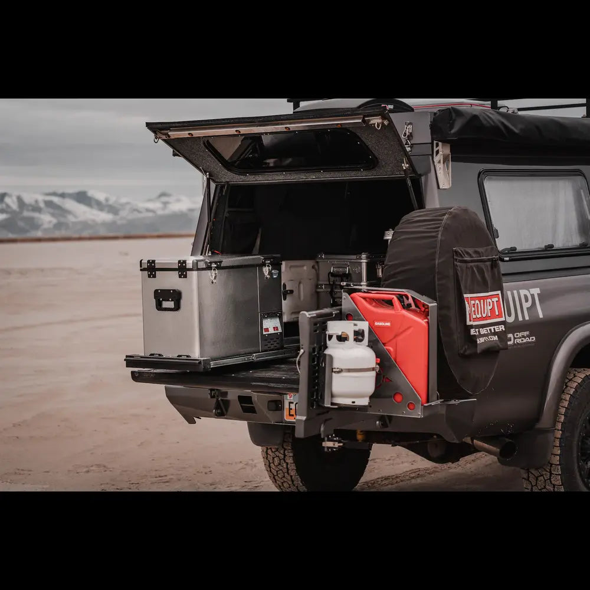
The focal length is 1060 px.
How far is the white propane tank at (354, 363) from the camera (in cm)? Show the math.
Opposite edges: (346, 320), (356, 406)
Actual size ≈ 38.1 cm
Size in pixels = sqrt((356 - 346)^2 + (406 - 320)^2) = 87 px
Depth = focal length * actual size / size in pixels = 1060 * 38.1 / 87 = 464.2 cm
